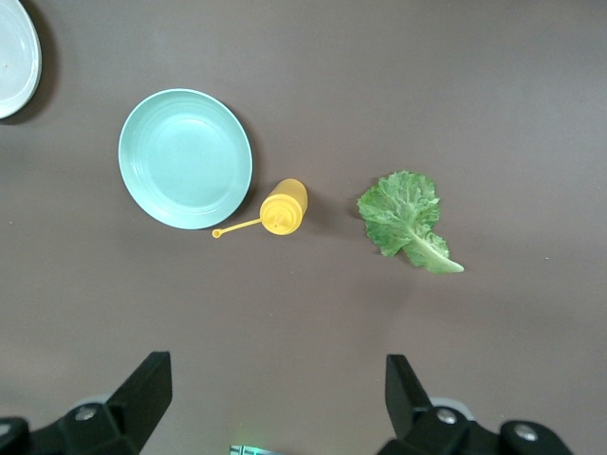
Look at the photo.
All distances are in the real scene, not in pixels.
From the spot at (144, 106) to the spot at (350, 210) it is 327 mm.
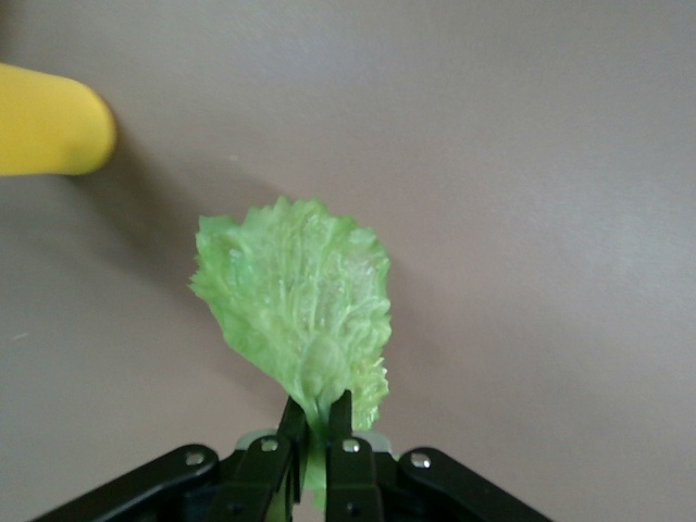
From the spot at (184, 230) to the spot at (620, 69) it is 228 mm.
